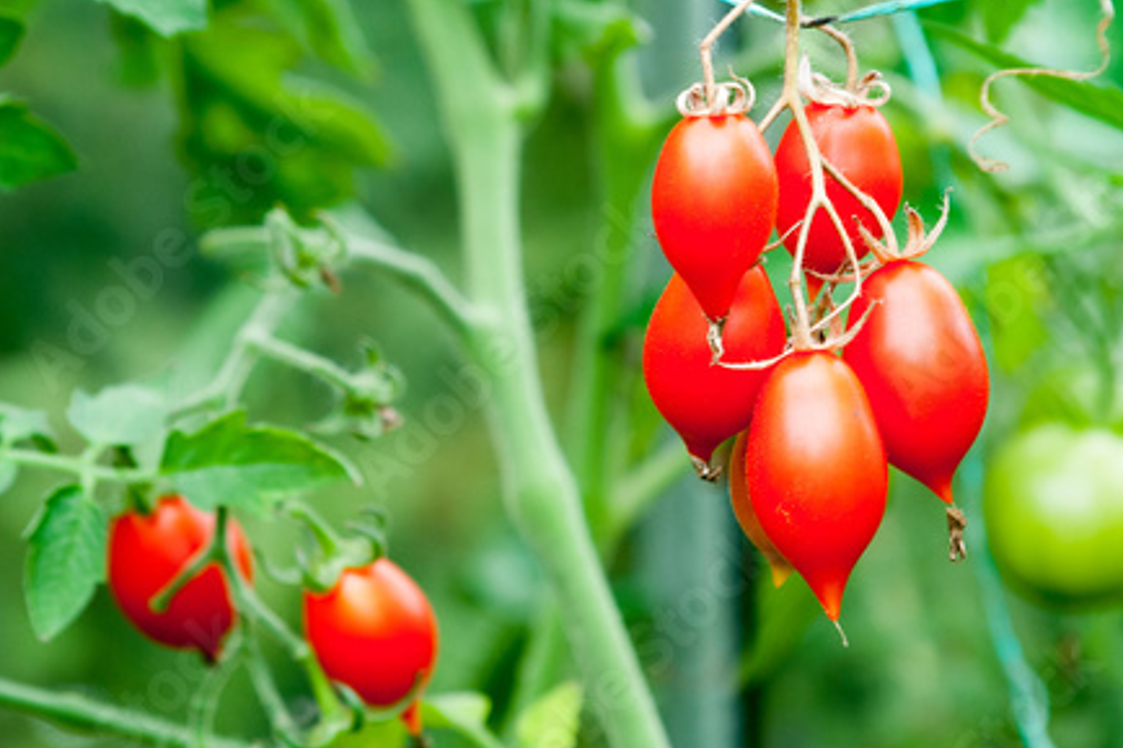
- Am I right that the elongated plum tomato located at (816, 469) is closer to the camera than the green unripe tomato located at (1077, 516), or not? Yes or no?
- yes
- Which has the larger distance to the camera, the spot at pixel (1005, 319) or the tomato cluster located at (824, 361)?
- the spot at pixel (1005, 319)
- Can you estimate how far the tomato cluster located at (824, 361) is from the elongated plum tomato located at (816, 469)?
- 2.1 centimeters
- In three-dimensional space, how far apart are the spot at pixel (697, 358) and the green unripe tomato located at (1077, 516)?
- 33.1 centimeters
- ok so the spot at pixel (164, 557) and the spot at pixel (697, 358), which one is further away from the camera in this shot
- the spot at pixel (164, 557)
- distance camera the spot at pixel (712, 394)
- 43.6 centimeters
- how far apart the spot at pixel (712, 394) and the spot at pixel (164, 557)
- 19.4 centimeters
